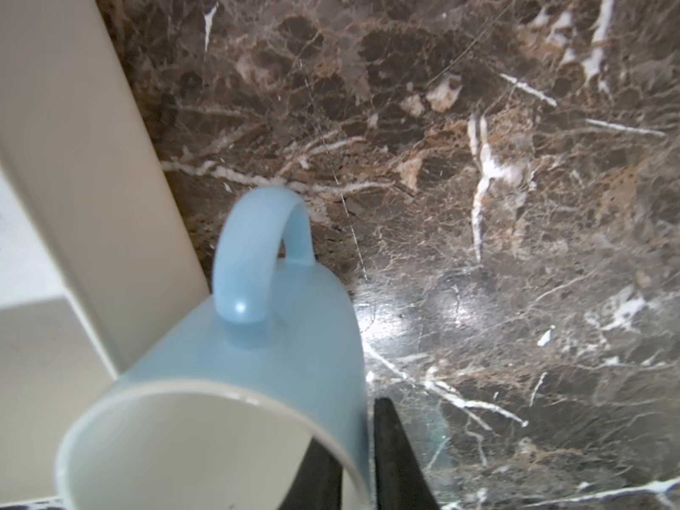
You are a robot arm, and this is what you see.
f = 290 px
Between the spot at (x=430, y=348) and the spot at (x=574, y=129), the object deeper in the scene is the spot at (x=430, y=348).
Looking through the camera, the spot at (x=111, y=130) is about 5 inches away.
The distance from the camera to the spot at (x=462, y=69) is 5 inches.
